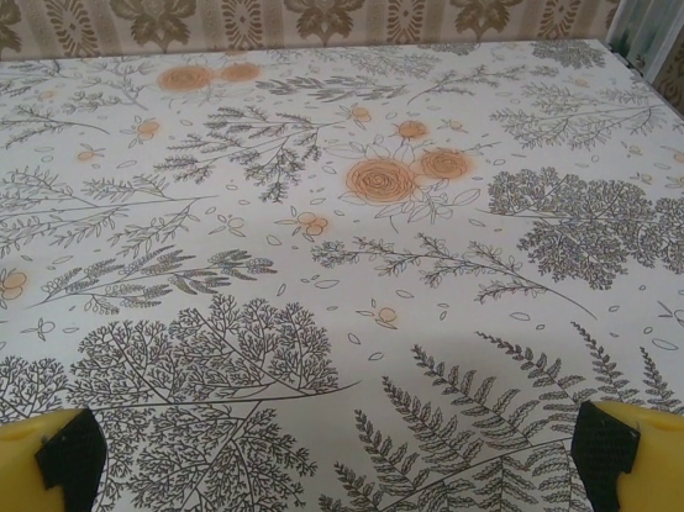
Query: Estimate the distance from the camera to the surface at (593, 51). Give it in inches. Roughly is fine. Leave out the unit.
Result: 15
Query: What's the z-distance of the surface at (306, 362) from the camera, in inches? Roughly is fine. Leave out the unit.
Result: 8
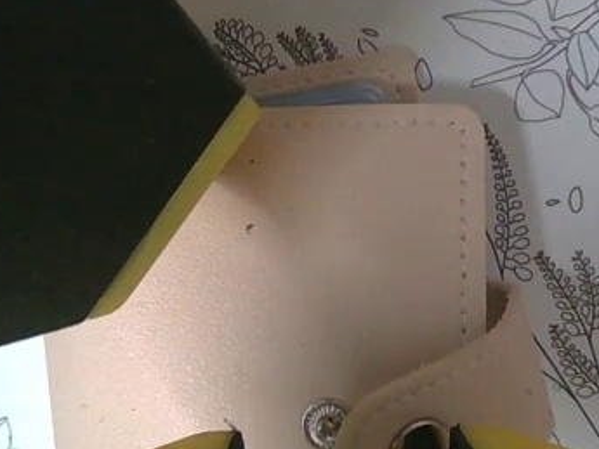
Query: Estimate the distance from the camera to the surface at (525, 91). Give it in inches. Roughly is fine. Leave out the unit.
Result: 5
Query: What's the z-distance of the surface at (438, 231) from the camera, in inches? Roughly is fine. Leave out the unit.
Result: 4
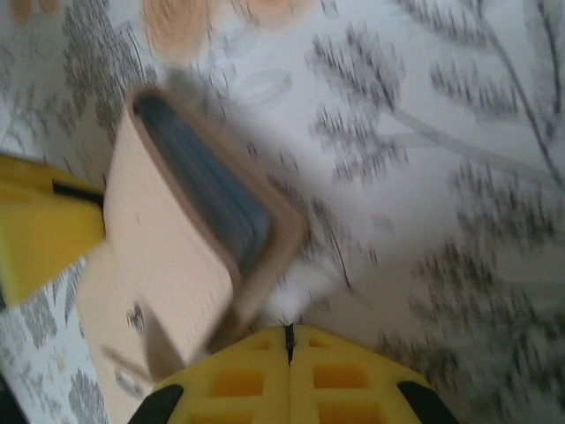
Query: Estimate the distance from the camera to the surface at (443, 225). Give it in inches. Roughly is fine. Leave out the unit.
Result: 3
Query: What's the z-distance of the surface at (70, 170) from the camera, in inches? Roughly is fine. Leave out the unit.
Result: 7
